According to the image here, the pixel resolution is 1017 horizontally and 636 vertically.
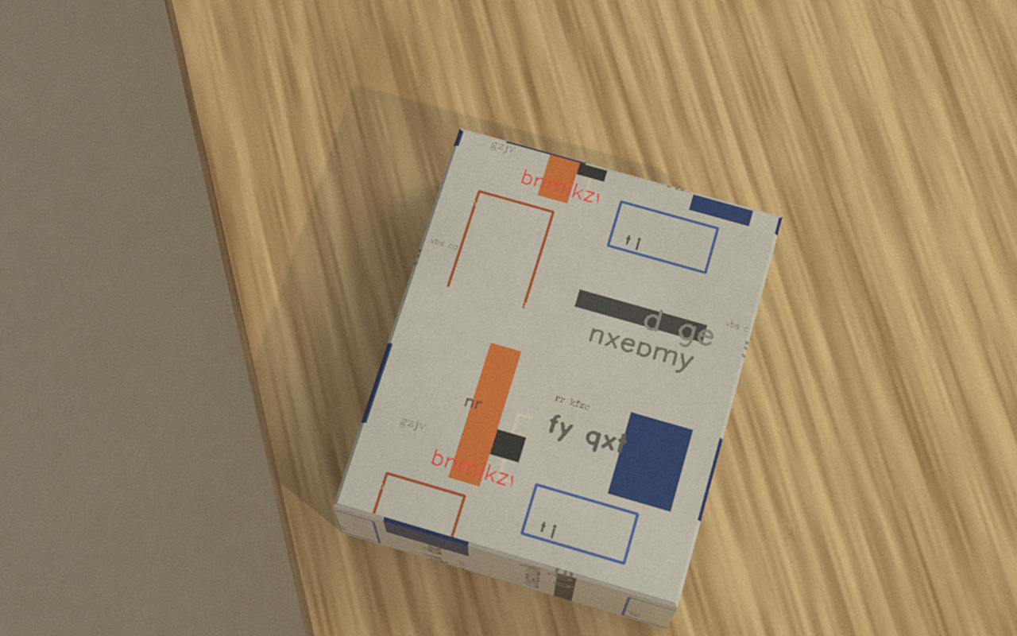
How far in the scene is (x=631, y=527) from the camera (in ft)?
1.275

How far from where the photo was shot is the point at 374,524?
15.58 inches

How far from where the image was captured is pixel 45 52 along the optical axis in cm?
121.3

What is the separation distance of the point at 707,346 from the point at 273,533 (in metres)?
0.743

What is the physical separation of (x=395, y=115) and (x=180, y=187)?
2.478 ft

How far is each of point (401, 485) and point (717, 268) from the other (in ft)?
0.278

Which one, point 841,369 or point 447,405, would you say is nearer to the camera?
point 447,405

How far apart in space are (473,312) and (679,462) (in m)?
0.056

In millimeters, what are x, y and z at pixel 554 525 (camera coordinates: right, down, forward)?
(10, 44, 389)

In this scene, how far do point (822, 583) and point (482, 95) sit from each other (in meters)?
0.143

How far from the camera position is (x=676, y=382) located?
1.309 feet

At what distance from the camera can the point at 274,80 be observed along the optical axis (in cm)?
45.4

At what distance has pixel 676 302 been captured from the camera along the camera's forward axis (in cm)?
40.5

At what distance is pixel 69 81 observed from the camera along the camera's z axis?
120.6 centimetres

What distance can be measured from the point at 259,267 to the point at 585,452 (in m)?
0.097

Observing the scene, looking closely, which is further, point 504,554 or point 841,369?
point 841,369

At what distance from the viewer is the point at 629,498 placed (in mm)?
391

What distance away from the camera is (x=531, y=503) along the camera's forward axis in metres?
0.390

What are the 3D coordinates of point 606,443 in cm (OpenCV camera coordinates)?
(2.1, 2.7, 39.4)

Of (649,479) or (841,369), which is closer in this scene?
(649,479)

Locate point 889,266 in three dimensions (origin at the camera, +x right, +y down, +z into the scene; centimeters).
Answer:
(9.1, -1.2, 43.9)
